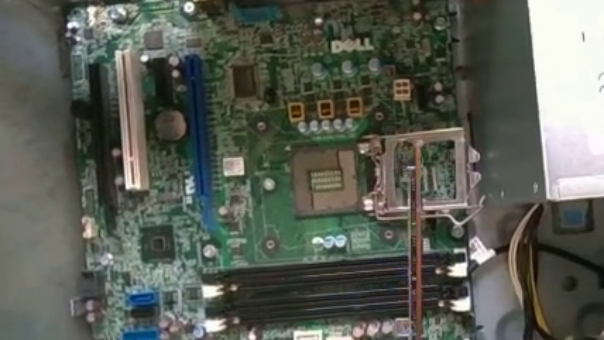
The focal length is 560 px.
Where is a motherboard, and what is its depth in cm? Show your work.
Location: (249, 137)
Edges: (82, 190), (473, 182)
Span in the image = √((473 - 82)² + (190 - 182)²) = 391 px
Physical span ≈ 24.6 cm
Distance = focal length × physical span / span in the image = 560 × 24.6 / 391 = 35.2 cm
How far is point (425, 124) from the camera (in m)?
0.351
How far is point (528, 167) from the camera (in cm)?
23.1
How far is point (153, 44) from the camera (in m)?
0.352
